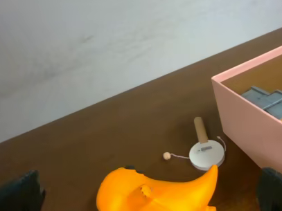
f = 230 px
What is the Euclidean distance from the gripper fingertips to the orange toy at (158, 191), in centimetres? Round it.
15
